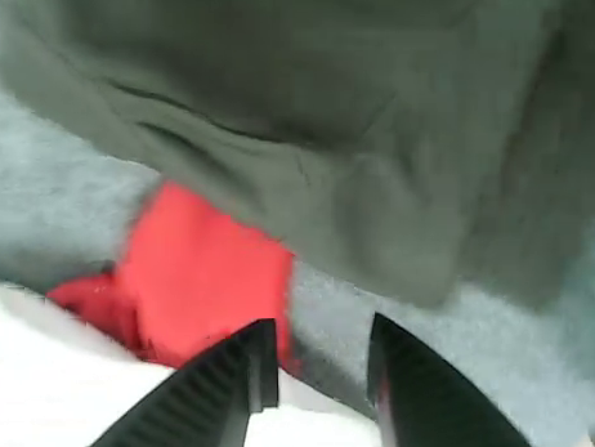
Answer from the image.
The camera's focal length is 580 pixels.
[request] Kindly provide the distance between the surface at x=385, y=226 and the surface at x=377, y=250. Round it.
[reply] roughly 0.01 m
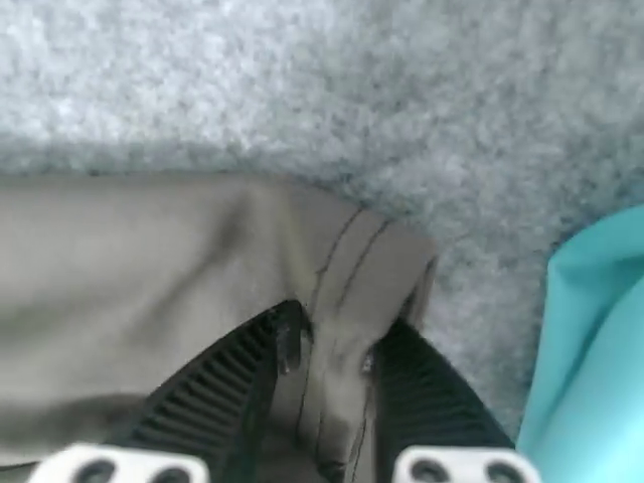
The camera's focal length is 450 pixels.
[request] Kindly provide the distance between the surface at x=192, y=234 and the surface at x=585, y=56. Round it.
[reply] roughly 0.09 m
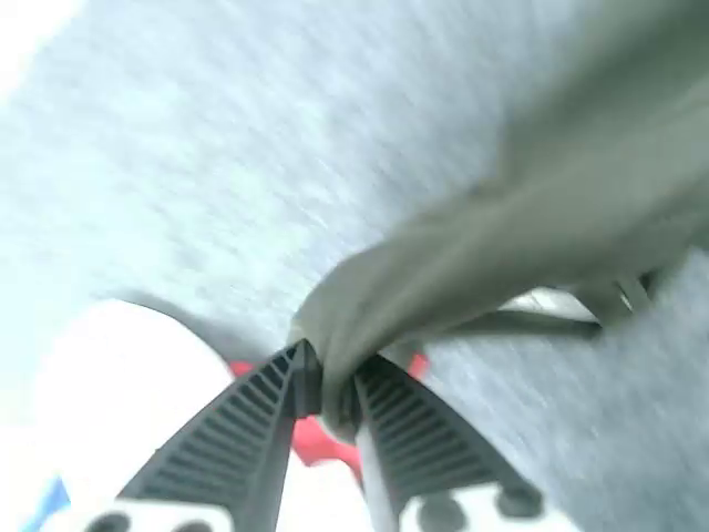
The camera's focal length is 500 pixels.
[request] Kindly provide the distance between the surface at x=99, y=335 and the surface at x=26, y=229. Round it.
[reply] roughly 0.13 m
